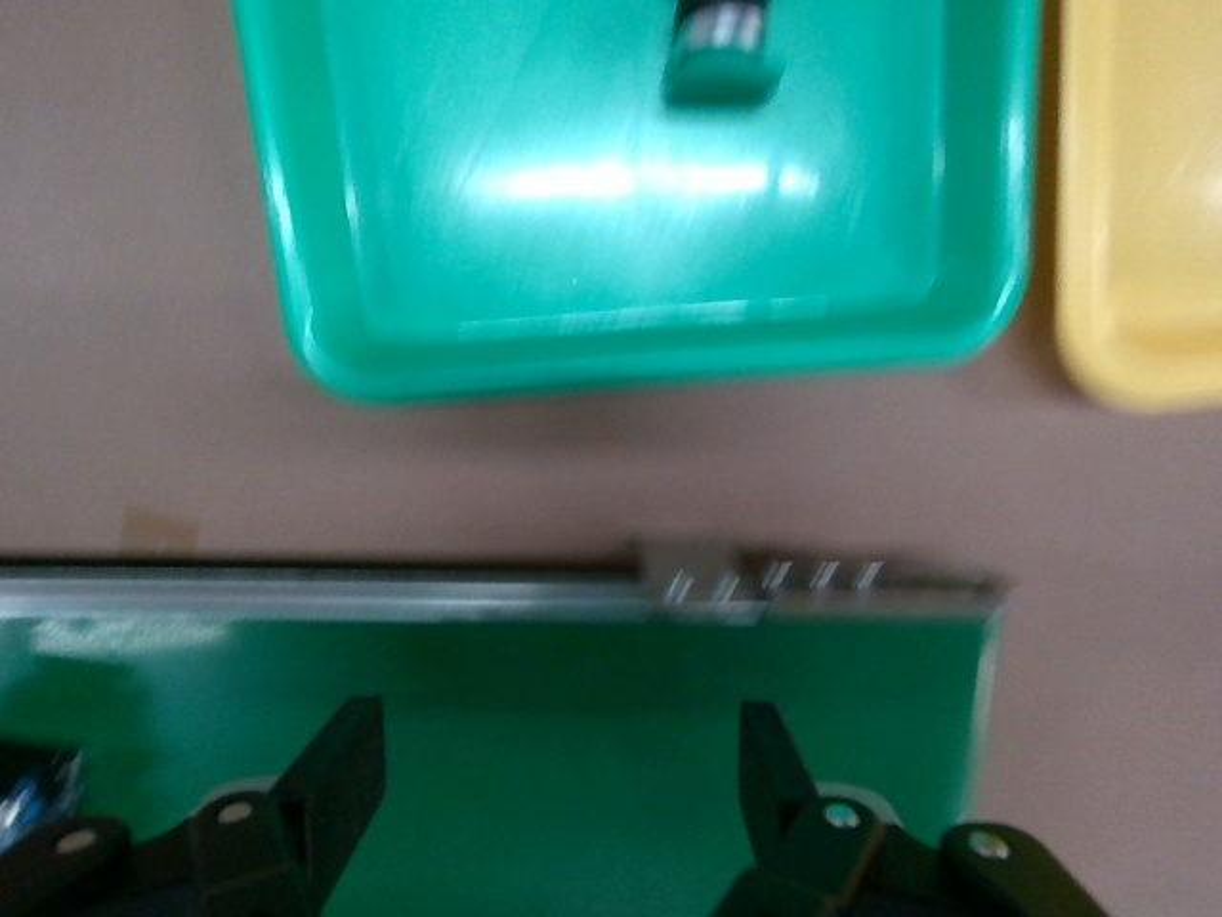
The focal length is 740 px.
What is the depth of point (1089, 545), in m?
0.296
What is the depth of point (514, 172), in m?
0.261
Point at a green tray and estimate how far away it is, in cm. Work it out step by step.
Pixel: (499, 214)
Edges: (266, 200), (1030, 200)
Size in the image = 1030 - 266 = 764 px
Actual size ≈ 25.2 cm
Distance = focal length · actual size / size in the image = 740 · 25.2 / 764 = 24.4 cm
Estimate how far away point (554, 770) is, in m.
0.234
